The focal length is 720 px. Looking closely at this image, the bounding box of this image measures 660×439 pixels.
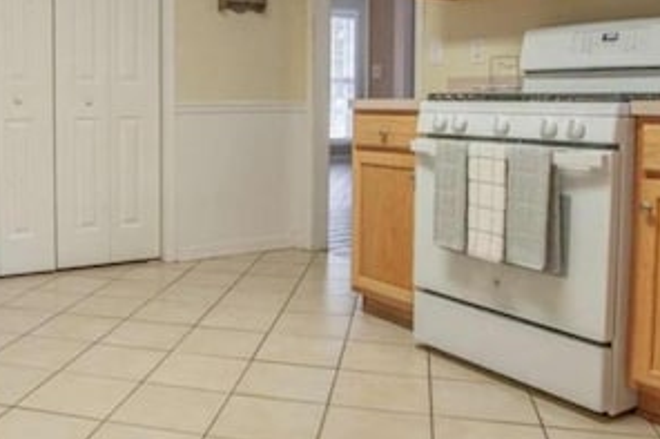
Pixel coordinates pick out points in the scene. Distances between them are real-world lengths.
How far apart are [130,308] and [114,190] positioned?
91 centimetres

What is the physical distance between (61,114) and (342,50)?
6427 millimetres

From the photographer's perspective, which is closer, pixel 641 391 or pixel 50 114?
pixel 641 391

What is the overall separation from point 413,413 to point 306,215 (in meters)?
2.28

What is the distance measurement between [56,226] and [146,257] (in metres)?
0.56

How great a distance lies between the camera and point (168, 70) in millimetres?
3810

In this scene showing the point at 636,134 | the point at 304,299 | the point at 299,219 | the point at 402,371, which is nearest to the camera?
the point at 636,134

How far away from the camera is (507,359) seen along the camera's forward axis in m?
2.47

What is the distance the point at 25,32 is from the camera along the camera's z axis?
3306mm

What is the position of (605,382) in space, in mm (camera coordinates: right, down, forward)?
(726, 434, 2235)

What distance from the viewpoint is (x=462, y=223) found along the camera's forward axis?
2.50 meters

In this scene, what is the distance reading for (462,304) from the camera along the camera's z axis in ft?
8.52

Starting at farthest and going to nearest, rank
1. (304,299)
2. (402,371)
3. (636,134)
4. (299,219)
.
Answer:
1. (299,219)
2. (304,299)
3. (402,371)
4. (636,134)

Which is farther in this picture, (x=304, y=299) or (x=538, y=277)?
(x=304, y=299)

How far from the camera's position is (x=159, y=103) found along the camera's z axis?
3.83 meters

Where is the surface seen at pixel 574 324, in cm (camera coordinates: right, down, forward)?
(67, 29, 228)

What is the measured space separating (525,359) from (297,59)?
2.44 meters

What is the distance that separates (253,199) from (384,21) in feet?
15.2

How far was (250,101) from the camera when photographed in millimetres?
4183

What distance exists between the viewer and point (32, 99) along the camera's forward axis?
337 cm

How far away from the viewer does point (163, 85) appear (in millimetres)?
3825

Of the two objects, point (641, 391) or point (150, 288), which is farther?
point (150, 288)

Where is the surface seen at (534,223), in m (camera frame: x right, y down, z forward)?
(0.57, 0.00, 2.28)
